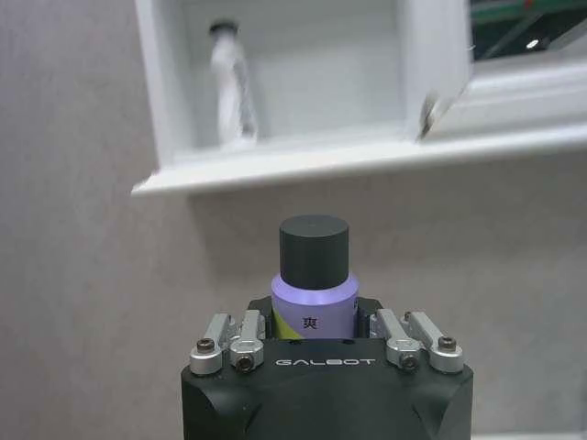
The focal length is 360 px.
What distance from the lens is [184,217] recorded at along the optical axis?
0.468 metres

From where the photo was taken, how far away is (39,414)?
0.531 m

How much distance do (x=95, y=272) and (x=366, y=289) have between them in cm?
36.4

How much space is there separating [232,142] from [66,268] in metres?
0.306

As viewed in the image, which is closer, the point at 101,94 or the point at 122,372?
the point at 101,94

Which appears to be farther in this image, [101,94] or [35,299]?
[35,299]

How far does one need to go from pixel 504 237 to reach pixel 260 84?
0.352 metres

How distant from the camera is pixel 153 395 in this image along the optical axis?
50.5cm

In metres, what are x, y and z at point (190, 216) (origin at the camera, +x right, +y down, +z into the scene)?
(-0.135, -0.010, 0.467)

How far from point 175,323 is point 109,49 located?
1.193 ft

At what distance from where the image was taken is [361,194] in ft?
1.445

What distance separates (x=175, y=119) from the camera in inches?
15.42

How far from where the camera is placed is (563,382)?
44.8 centimetres

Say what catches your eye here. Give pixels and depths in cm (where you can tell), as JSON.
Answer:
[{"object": "lilac bottle", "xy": [314, 303]}, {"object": "white bottle", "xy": [229, 93], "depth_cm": 38.4}]

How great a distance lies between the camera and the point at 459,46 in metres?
0.306

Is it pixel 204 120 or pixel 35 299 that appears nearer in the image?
pixel 204 120

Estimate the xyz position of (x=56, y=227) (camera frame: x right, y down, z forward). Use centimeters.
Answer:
(-32.6, 0.4, 49.1)

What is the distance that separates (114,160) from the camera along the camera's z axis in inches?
18.50
